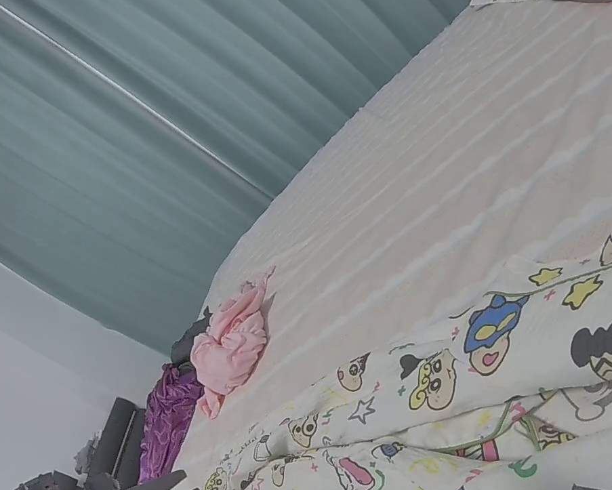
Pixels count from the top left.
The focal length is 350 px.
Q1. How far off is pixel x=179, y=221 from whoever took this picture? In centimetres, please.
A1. 200.0 cm.

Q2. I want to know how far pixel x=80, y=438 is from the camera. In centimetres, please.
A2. 203.6 cm.

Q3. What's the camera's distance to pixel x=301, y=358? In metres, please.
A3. 0.436 m.

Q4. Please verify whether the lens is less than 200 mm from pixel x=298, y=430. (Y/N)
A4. N.

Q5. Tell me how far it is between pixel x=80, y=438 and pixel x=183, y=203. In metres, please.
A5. 1.721 m.

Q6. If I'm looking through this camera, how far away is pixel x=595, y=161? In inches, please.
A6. 8.6 in.

